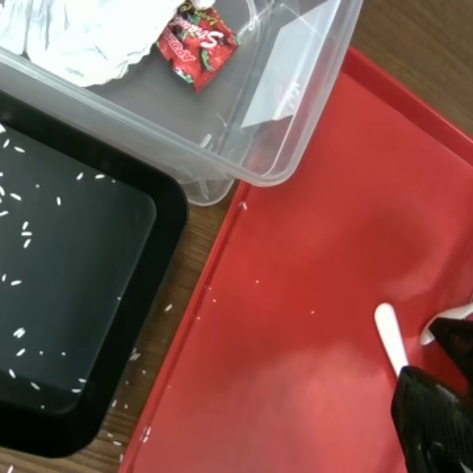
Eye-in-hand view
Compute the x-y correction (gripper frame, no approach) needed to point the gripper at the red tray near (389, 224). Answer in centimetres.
Right by 17.9 cm / down by 8.5 cm

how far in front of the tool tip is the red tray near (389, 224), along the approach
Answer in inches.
11.0 in

